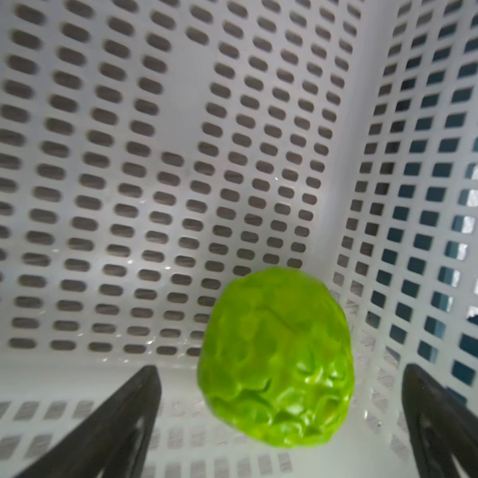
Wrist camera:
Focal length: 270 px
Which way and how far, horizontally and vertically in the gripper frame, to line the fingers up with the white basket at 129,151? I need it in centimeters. 6.9 cm left / 6.2 cm up
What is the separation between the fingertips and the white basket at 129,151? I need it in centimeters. approx. 11.4 cm
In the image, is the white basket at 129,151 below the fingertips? no
